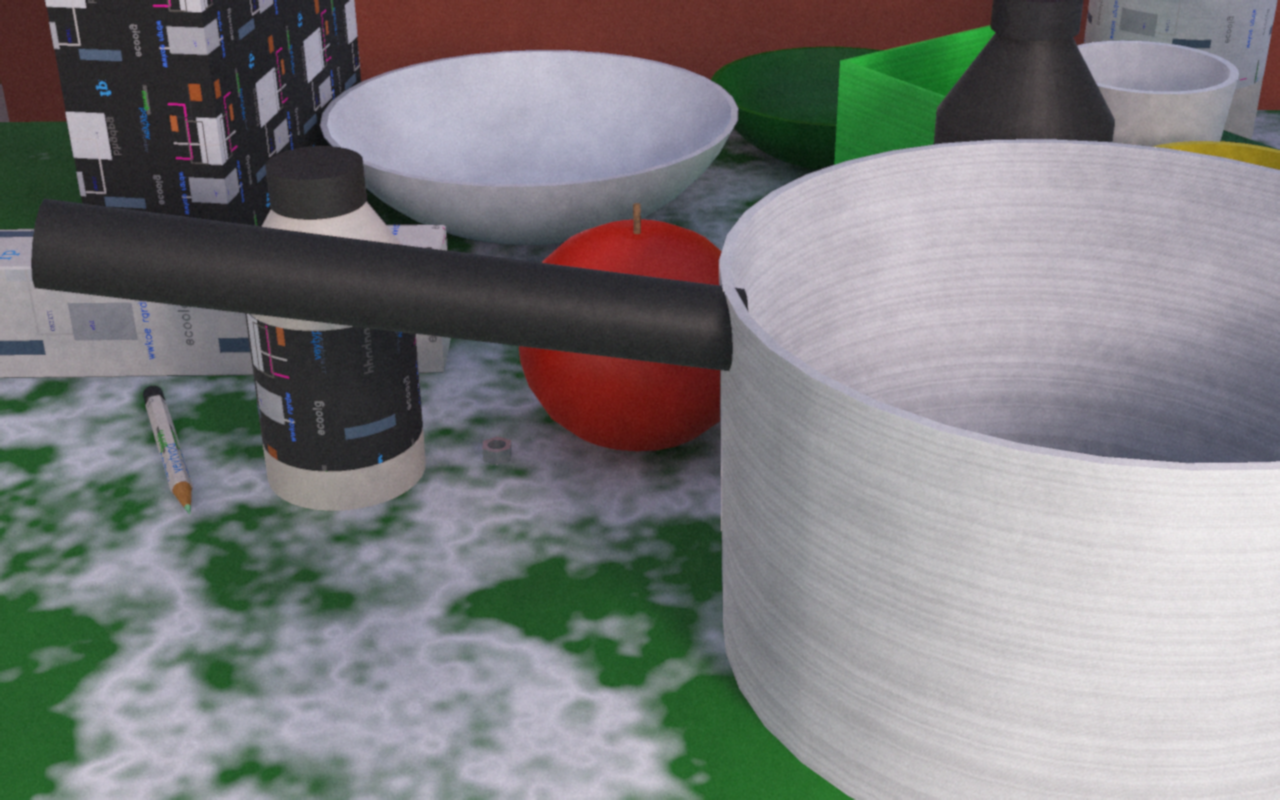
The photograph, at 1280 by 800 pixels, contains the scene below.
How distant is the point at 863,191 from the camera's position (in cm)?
49.8

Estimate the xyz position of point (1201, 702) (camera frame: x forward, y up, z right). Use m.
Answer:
(0.366, -0.068, 0.126)

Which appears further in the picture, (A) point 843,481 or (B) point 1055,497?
(A) point 843,481

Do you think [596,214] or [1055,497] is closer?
[1055,497]

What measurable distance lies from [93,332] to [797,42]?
24.35 inches

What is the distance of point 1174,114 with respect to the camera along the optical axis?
0.596 m

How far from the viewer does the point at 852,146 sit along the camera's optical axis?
2.258 feet

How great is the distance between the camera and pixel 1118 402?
1.772 feet

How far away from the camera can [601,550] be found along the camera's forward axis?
516 mm

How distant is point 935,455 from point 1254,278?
197 millimetres

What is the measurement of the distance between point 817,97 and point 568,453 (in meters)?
0.367

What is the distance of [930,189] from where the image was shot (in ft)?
1.670

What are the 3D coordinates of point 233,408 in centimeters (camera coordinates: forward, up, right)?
(59.8, -0.3, -14.9)

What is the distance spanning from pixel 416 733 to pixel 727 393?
0.408ft

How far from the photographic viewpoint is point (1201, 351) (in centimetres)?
51.9

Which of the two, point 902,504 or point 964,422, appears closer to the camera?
point 902,504

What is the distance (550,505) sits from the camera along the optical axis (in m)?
0.539

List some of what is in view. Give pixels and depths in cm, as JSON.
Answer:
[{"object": "bottle", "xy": [333, 373], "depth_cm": 51.3}, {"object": "pencil", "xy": [168, 446], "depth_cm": 56.1}]
